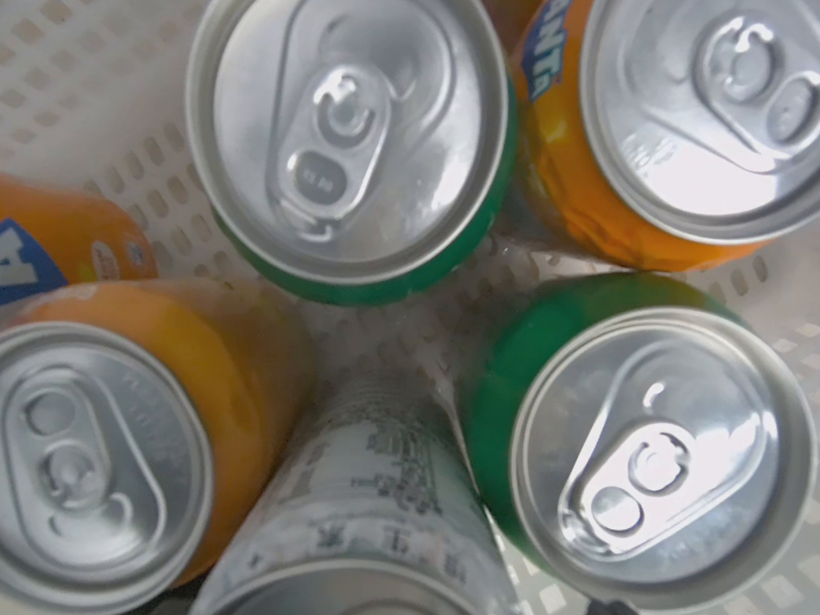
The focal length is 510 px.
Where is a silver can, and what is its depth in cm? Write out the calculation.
Location: (69, 467)
Opposite edges: (35, 605), (101, 329)
Size in pixels = √((101 − 35)² + (605 − 329)²) = 284 px
Physical size ≈ 5.2 cm
Distance from the camera = focal length × physical size / size in pixels = 510 × 5.2 / 284 = 9.3 cm
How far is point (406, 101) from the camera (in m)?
0.082
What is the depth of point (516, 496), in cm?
9.6
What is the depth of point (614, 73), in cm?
8.0
